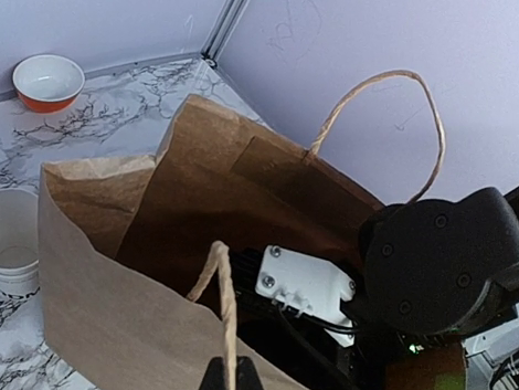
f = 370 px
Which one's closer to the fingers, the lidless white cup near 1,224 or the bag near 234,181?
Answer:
bag
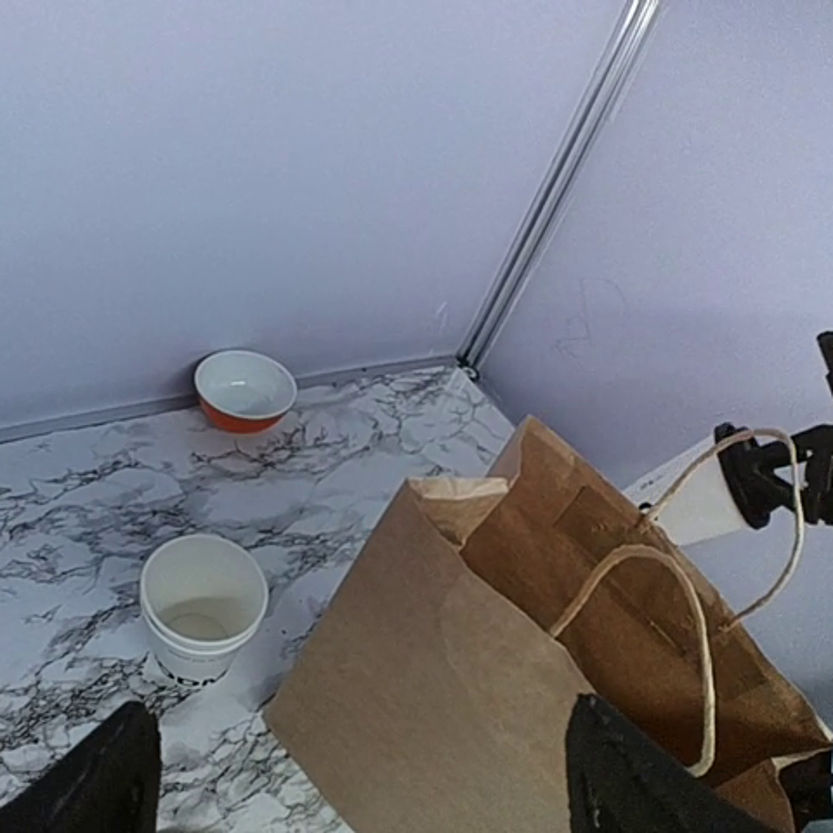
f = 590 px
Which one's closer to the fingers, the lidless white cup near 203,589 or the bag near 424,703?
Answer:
bag
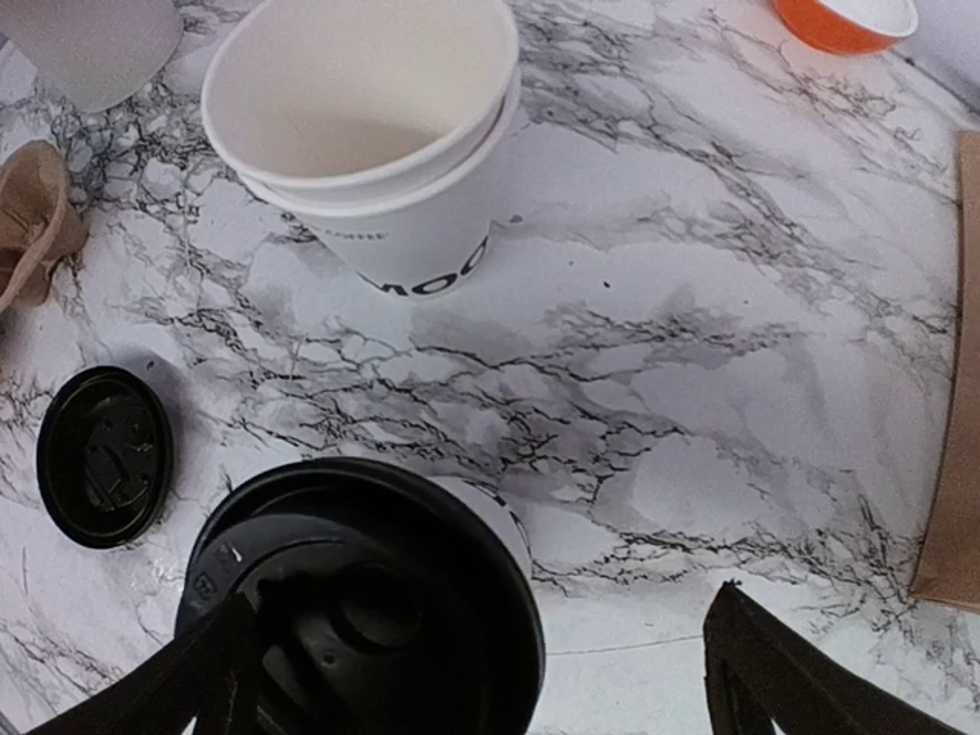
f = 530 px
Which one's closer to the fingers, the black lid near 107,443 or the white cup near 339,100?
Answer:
white cup
